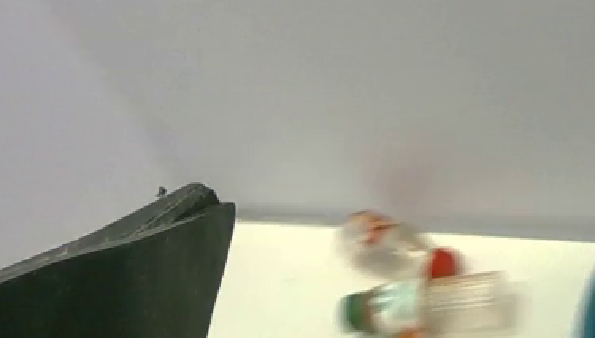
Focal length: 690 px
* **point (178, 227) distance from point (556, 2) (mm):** 485
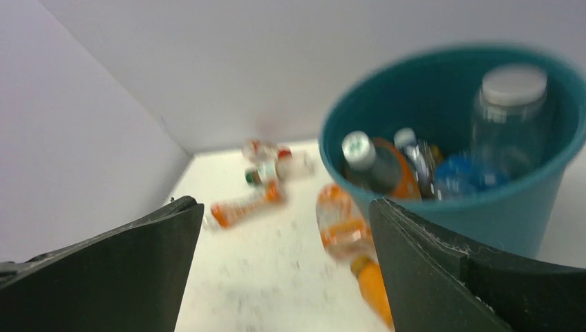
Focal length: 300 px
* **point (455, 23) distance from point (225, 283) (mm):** 644
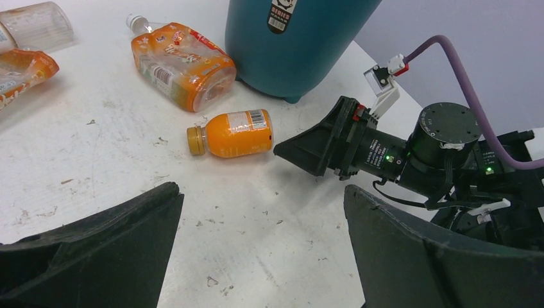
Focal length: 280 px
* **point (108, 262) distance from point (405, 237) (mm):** 89
